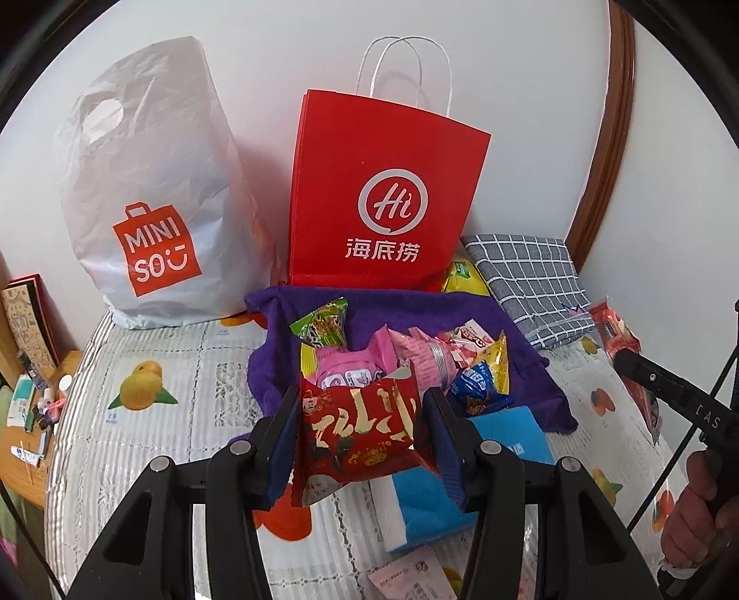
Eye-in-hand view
**For the log: distance between the red snack packet at (358, 436) and the red paper bag at (384, 194)?**
roughly 27.7 cm

**Along the viewing direction, how far away is pixel (372, 195)?**
roughly 29.7 cm

**At what distance from the camera does the white plastic shopping bag at (148, 194) appear?**
roughly 18.5 cm

**Okay, how far behind pixel (148, 227) does the red paper bag at (384, 194) sit?**
roughly 8.7 cm

**Which is at a greater distance from the camera, the purple cloth at (522, 342) or the blue box at (430, 494)?**
the purple cloth

**Could you estimate how far pixel (557, 417) is from the camera?**
roughly 27.1 cm

**How far from the camera would you say the fruit-print bedspread at (153, 416) is?**
roughly 20.8 cm

